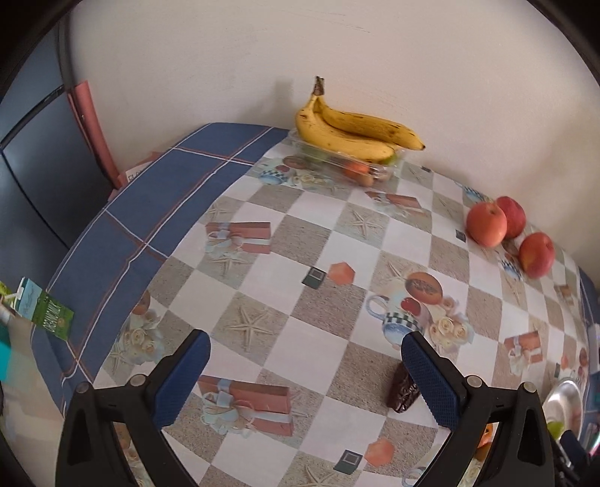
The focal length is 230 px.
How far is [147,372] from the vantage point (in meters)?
0.185

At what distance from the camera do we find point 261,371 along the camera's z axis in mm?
197

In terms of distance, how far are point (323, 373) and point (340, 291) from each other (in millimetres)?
88

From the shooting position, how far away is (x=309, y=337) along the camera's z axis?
0.216 m

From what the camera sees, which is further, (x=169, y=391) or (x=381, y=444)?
(x=381, y=444)

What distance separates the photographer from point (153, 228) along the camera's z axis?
29.2 cm

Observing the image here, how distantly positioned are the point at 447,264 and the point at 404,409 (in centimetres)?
18.7

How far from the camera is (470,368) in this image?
7.43 inches

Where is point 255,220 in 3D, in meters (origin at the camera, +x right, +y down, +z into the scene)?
(-0.063, -0.056, 0.292)

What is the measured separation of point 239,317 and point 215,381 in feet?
0.233

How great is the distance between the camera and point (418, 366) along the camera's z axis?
8.7 cm

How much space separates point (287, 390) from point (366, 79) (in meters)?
0.473

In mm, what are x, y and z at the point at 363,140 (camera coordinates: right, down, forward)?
(89, -181, 297)

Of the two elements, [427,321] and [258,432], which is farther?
[427,321]

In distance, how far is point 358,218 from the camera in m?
0.294

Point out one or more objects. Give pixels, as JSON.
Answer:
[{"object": "green carton", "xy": [45, 308]}, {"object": "clear plastic tray", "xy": [337, 165]}]

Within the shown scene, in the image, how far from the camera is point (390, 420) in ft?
0.555

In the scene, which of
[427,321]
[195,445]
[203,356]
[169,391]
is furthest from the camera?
[427,321]
